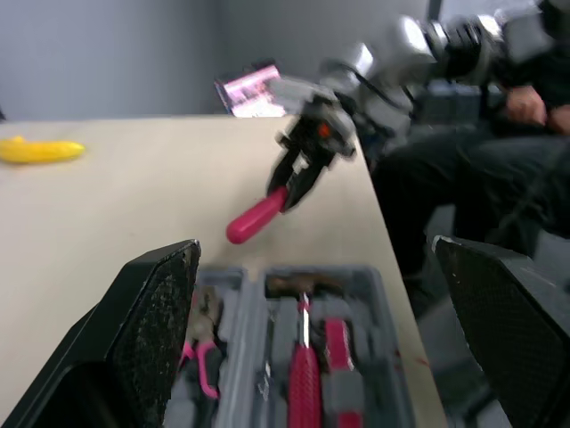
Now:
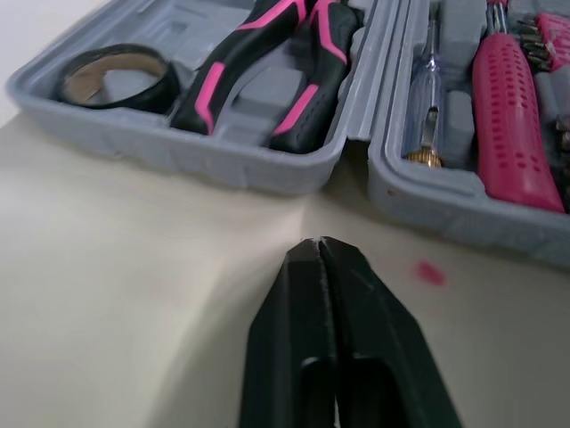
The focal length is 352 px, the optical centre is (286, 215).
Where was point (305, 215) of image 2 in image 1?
out of view
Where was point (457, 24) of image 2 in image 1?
[280, 342]
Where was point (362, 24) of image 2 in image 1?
[225, 355]
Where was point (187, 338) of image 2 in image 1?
out of view
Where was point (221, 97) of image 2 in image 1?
out of view
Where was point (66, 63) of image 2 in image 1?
out of view
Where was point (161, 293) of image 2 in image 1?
out of view
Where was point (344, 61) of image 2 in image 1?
[214, 398]
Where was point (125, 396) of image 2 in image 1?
out of view
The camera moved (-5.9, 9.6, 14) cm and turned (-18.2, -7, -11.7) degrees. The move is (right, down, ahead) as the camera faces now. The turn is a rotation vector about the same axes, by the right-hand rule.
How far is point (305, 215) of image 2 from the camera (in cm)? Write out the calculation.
In image 1: out of view, so can't triangulate
Estimated depth ~ 11.4 cm
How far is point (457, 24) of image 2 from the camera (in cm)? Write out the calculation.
In image 1: (280, 342)
Lens distortion: small
With the camera's turn undone = (280, 342) rotated by (18.2, 7, 11.7) degrees = (309, 226)
Disparity in y = 226 - 24 = 202 px
Pixels from centre = 226 - 215 = 11 px
Depth = (focal length * move down - pixels from centre * move ahead) / disparity = (352 * 9.6 - 11 * 14) / 202 = (3379.2 - 154) / 202 = 3225.2 / 202 = 16.0 cm
